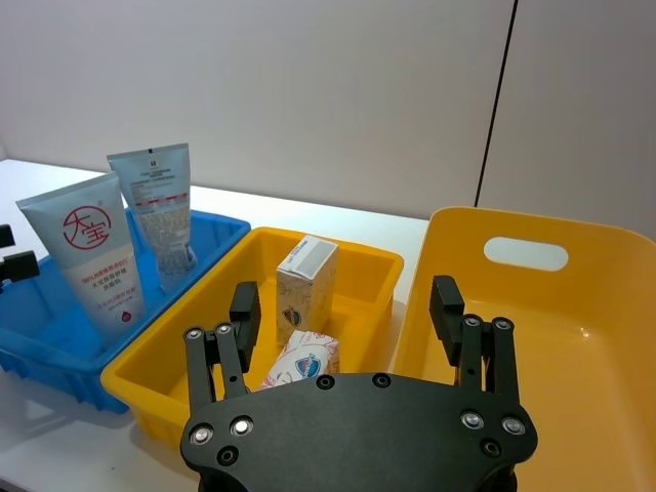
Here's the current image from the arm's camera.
* **the spot at <120, 362>–the spot at <543, 105> distance (centimetres):** 51.7
* **the spot at <120, 362> depth value (centimetres):** 30.7
* **farther from lens, the spot at <618, 288> or the spot at <207, 252>:** spot at <207, 252>
* **depth reading for the spot at <381, 68> (centimetres):** 51.3
